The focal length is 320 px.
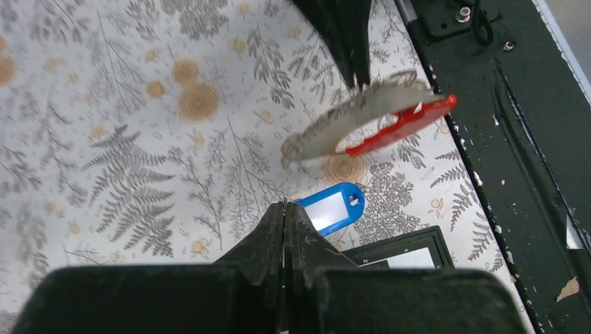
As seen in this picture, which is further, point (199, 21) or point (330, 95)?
point (199, 21)

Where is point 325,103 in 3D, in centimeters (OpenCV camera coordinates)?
(3.1, -6.6, 33.0)

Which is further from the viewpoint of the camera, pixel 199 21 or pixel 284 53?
pixel 199 21

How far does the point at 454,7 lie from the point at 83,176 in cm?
43.5

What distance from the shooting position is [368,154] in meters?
0.312

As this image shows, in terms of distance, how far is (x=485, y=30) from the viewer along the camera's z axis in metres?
0.319

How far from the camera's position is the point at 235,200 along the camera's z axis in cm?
32.0

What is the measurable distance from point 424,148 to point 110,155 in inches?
13.05

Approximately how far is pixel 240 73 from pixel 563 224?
1.114 ft

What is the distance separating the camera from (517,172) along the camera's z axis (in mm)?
291

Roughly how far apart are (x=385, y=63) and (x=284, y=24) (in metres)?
0.119

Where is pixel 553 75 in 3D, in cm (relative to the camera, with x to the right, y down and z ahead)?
(24.6, -8.8, 30.3)

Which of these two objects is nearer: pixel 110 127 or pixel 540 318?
pixel 540 318

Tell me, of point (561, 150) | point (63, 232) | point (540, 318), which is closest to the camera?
point (540, 318)

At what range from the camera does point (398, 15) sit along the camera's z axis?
1.117 ft

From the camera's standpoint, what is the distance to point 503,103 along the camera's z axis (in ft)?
1.003

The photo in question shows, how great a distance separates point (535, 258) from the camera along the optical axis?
0.275 metres

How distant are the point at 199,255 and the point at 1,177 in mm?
259

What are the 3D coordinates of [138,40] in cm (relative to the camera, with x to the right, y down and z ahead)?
(-18.6, -15.0, 37.6)

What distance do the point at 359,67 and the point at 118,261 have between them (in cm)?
30.8

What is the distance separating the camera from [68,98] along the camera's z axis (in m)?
0.371

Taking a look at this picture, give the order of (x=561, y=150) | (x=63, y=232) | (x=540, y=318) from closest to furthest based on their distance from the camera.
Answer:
1. (x=540, y=318)
2. (x=561, y=150)
3. (x=63, y=232)

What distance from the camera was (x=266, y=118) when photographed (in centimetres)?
33.4
